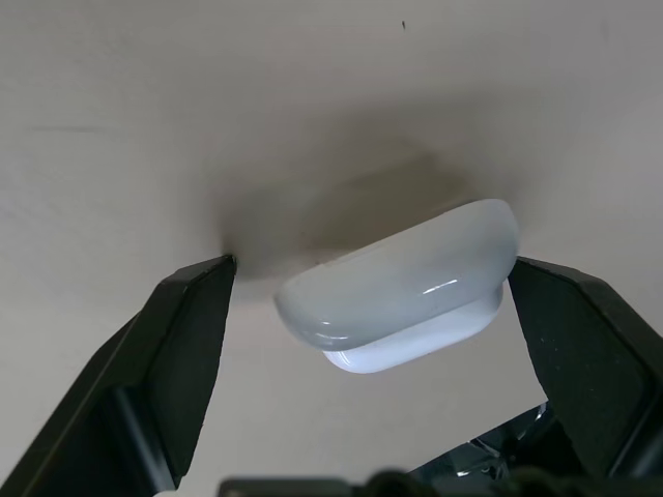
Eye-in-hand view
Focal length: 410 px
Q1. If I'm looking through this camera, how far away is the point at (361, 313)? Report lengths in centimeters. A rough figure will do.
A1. About 8 centimeters.

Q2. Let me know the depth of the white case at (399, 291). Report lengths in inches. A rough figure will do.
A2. About 3 inches.

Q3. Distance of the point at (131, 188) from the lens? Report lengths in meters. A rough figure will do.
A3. About 0.08 meters.

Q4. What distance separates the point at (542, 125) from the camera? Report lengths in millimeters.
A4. About 92 millimeters.

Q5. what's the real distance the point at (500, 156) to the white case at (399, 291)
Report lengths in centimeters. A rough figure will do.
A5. About 4 centimeters.

